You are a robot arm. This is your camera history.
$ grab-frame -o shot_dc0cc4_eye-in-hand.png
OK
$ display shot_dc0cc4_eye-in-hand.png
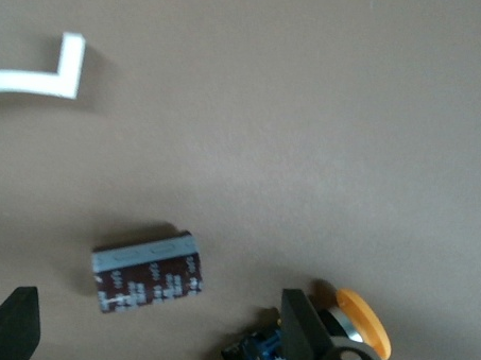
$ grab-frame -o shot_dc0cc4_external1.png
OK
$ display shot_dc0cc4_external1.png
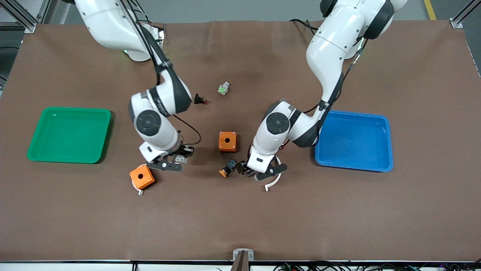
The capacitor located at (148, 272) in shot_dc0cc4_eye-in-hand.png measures 3 cm across.
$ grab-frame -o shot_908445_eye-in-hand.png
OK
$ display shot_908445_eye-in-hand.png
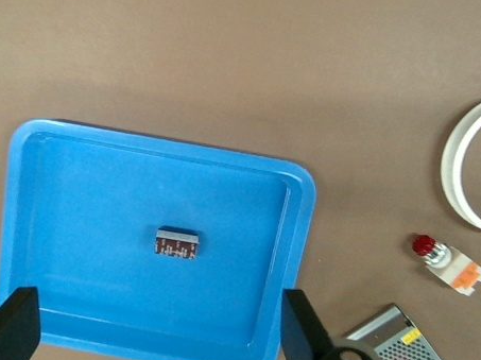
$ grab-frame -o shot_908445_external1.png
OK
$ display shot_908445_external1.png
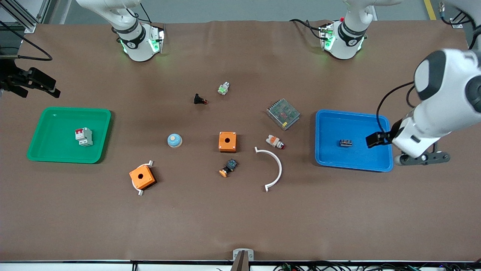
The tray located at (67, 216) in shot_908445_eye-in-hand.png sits 48 cm from the camera.
